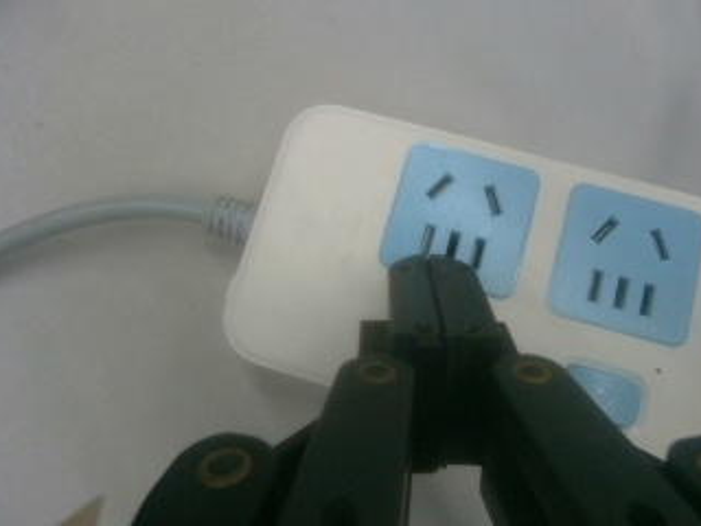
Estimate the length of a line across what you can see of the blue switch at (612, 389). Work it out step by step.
Actual size: about 1.5 cm
Opposite edges: (590, 366), (638, 415)
Size in the image = sqrt((638 - 590)^2 + (415 - 366)^2) = 69 px
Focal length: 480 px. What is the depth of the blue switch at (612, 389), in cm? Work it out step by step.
Distance from the camera = focal length * actual size / size in the image = 480 * 1.5 / 69 = 10.4 cm
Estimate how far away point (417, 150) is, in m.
0.123
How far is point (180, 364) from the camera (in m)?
0.144
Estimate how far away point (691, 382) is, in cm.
11.1
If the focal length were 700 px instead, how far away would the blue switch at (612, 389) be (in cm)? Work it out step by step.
Distance from the camera = focal length * actual size / size in the image = 700 * 1.5 / 69 = 15.2 cm
